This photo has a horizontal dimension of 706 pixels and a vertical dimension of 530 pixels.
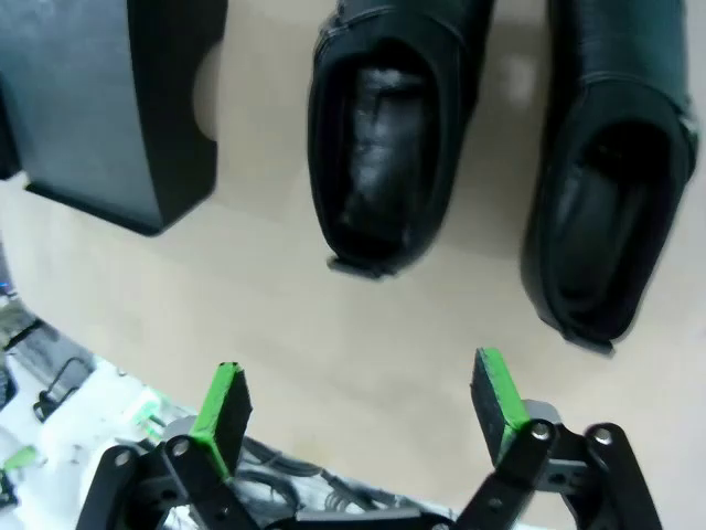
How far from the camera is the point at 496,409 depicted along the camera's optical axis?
0.104 m

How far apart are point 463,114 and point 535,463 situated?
13.7 centimetres

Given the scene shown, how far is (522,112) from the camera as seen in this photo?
0.212 metres

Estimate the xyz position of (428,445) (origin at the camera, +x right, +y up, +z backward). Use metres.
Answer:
(0.070, -0.159, -0.350)

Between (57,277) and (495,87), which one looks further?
(57,277)

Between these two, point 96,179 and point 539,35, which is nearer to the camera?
point 539,35

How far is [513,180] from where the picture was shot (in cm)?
23.2

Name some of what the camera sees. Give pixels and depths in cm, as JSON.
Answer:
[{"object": "stand", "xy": [91, 105], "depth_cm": 21.2}]

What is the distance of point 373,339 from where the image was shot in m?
0.317

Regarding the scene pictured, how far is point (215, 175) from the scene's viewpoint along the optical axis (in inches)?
11.74

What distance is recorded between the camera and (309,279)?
1.025 ft

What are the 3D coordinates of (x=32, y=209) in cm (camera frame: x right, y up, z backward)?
(-44.0, 9.2, -41.5)

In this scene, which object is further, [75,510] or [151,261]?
[75,510]

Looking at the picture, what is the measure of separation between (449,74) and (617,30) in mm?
84

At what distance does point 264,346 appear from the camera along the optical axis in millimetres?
361

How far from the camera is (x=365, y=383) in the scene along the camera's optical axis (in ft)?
1.117

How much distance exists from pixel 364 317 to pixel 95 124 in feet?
0.815

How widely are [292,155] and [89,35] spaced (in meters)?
0.167
